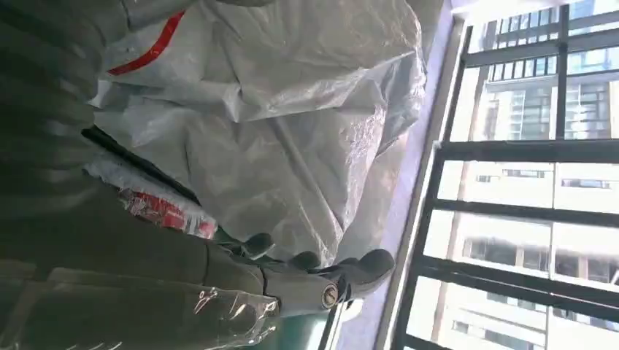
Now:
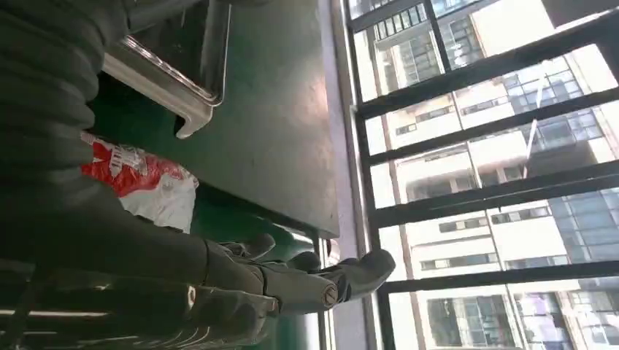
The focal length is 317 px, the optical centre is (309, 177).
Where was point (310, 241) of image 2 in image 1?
hidden
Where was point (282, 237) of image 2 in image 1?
hidden
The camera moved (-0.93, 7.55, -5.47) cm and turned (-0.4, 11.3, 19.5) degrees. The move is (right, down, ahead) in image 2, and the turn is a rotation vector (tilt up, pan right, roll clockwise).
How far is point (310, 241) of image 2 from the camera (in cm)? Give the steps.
Same point in image 1: hidden, so can't triangulate
Depth by eye ≈ 60.1 cm
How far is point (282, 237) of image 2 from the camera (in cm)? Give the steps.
Same point in image 1: hidden, so can't triangulate
Depth by eye ≈ 51.3 cm
